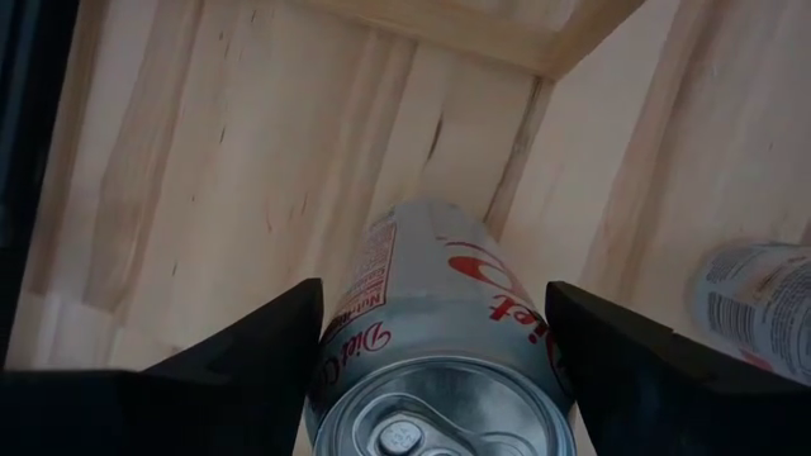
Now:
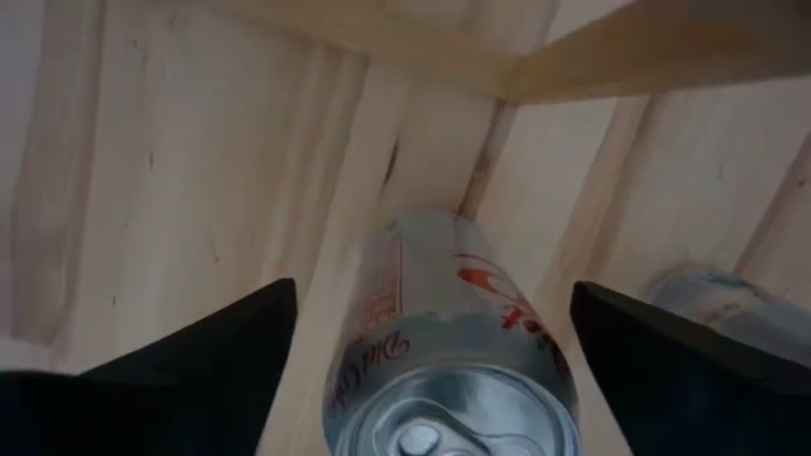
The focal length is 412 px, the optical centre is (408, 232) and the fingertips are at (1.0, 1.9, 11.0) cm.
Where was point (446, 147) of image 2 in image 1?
[486, 124]
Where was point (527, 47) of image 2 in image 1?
[561, 22]
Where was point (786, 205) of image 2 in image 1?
out of view
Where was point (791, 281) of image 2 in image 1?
out of view
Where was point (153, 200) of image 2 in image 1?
[221, 174]
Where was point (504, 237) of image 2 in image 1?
[542, 220]
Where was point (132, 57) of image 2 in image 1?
[217, 48]
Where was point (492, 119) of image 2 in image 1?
[530, 98]
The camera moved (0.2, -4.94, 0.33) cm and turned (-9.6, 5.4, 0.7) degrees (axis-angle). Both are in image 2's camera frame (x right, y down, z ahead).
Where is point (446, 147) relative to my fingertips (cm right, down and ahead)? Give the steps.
Same point in image 1: (486, 124)
Lens distortion: small
Corrected for the turn = (486, 124) rotated by (9.6, -5.4, -0.7) degrees = (448, 47)
Shift in y = 47 - 147 = -100 px
Pixels from centre = 47 - 232 = -185 px
Depth = (focal length × move down - pixels from centre × move ahead) / shift = (412 × (-4.94) - (-185) × 0.33) / (-100) = (-2035.28 - (-61.05)) / (-100) = -1974.23 / (-100) = 19.7 cm
Right of the camera = (x - centre x) × depth / focal length = (446 - 408) × 19.7 / 412 = 1.8 cm
Down from the camera = (y - centre y) × depth / focal length = (147 - 232) × 19.7 / 412 = -4.1 cm
Offset = (right, down, depth) - fingertips = (1.8, -4.1, 19.7) - (1.0, 1.9, 11.0) = (0.8, -6.0, 8.7) cm
Between the fingers? no
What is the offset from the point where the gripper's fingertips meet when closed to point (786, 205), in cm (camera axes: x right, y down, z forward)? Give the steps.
Same point in image 1: out of view, so can't triangulate
Depth ≈ 20.3 cm
Right of the camera ≈ 18.9 cm
Down from the camera ≈ -1.3 cm
Offset = (right, down, depth) - fingertips = (18.9, -1.3, 20.3) - (1.0, 1.9, 11.0) = (17.9, -3.2, 9.3) cm
Between the fingers? no
